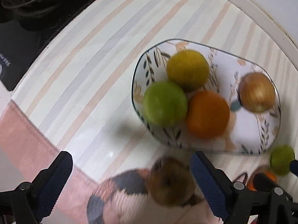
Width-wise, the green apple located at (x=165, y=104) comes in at 2.1 in.
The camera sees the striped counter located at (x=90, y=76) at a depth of 9.5 in.
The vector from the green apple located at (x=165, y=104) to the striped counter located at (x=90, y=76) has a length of 5.1 in.
